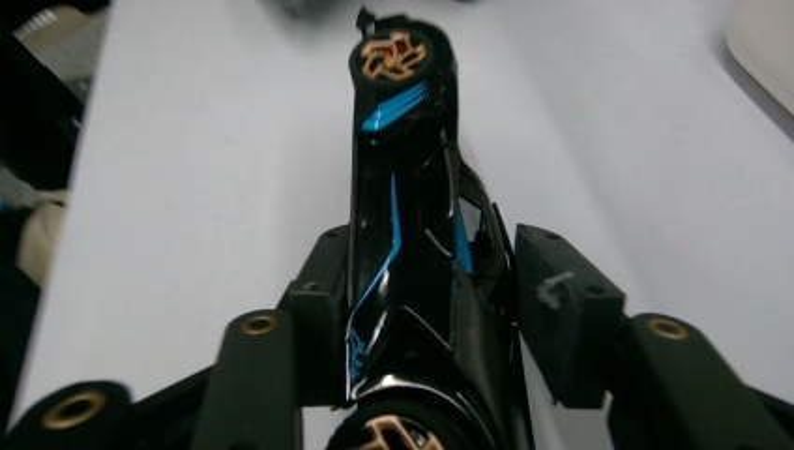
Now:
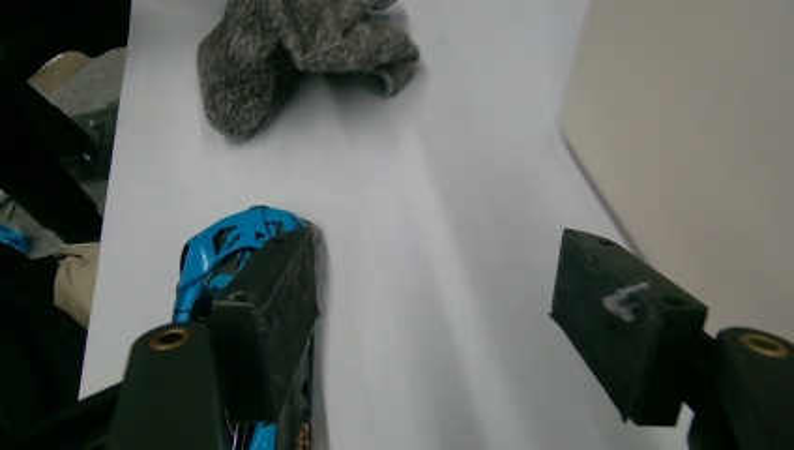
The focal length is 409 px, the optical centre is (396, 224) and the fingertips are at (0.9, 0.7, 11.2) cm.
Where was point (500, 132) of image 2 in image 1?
[630, 49]
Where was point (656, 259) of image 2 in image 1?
out of view
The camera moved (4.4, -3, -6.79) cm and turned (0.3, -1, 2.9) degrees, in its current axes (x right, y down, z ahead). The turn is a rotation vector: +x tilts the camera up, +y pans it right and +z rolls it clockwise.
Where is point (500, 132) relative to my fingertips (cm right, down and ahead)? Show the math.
Same point in image 1: (630, 49)
Lens distortion: small
With the camera's turn undone = (630, 49) rotated by (-0.3, 1, -2.9) degrees = (630, 38)
Parallax in x = 630 - 500 = 130 px
Pixels from centre = 630 - 396 = 234 px
Depth = (focal length * move right - pixels from centre * move ahead) / parallax = (409 * 4.4 - 234 * (-6.79)) / 130 = (1799.6 - (-1588.86)) / 130 = 3388.46 / 130 = 26.1 cm
Right of the camera = (x - centre x) * depth / focal length = (500 - 396) * 26.1 / 409 = 6.6 cm
Down from the camera = (y - centre y) * depth / focal length = (132 - 224) * 26.1 / 409 = -5.9 cm
From the fingertips = (right, down, depth) - fingertips = (6.6, -5.9, 26.1) - (0.9, 0.7, 11.2) = (5.7, -6.6, 14.9) cm
Between the fingers? no
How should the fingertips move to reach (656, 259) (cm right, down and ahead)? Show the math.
Same point in image 1: out of view, so can't triangulate
Depth by eye: about 19.7 cm
Right of the camera: about 12.7 cm
Down from the camera: about 1.7 cm
From the fingertips = (right, down, depth) - fingertips = (12.7, 1.7, 19.7) - (0.9, 0.7, 11.2) = (11.8, 1.0, 8.5) cm
Between the fingers? no
